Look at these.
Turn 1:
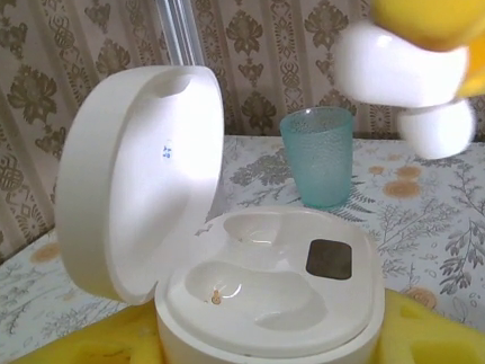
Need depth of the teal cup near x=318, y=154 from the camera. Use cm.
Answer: 44.3 cm
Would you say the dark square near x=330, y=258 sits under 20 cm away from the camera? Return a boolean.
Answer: true
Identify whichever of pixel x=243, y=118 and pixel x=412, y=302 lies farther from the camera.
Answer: pixel x=243, y=118
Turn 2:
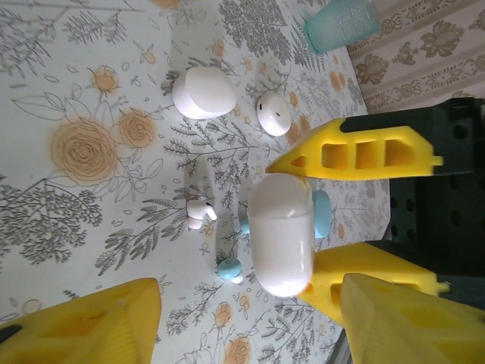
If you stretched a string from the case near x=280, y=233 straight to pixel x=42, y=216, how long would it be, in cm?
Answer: 14.0 cm
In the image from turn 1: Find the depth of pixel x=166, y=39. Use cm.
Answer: 74.2 cm
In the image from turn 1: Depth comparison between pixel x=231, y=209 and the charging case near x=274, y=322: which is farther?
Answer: pixel x=231, y=209
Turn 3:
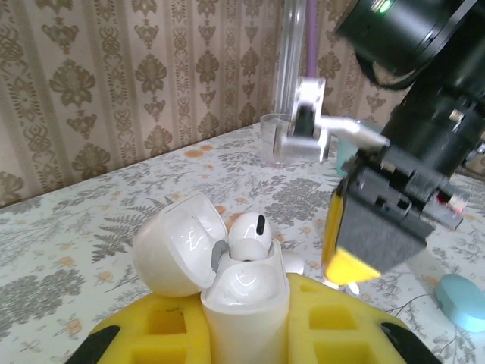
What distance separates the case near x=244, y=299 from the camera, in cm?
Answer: 6.3 cm
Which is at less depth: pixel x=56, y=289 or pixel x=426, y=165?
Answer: pixel x=426, y=165
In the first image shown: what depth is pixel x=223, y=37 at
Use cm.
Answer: 72.9 cm
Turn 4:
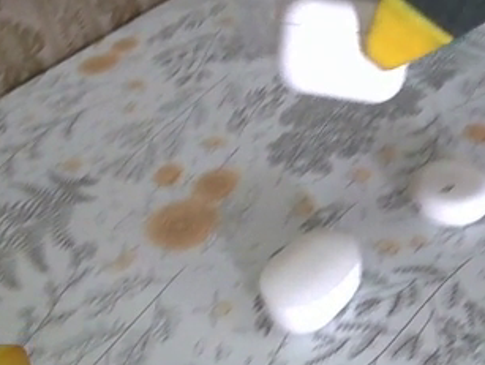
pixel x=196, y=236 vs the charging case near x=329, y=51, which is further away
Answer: pixel x=196, y=236
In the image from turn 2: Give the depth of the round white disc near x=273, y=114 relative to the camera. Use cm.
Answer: 32.0 cm
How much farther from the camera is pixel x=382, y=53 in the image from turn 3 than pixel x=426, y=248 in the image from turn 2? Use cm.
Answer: 5.1 cm
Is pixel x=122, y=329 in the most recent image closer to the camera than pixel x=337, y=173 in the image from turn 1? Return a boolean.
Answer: true
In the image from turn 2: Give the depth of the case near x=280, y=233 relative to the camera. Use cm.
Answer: 9.5 cm
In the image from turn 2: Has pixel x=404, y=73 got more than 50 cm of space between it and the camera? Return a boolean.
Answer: true
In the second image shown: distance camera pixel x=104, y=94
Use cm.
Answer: 20.2 cm
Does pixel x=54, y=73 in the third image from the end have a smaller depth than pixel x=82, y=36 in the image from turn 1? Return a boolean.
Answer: true
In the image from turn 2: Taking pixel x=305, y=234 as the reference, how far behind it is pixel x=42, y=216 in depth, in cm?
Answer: 6.1 cm
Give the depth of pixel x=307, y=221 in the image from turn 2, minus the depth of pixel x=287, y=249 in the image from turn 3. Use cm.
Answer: -28.9 cm
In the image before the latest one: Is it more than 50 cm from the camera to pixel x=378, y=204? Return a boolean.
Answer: false
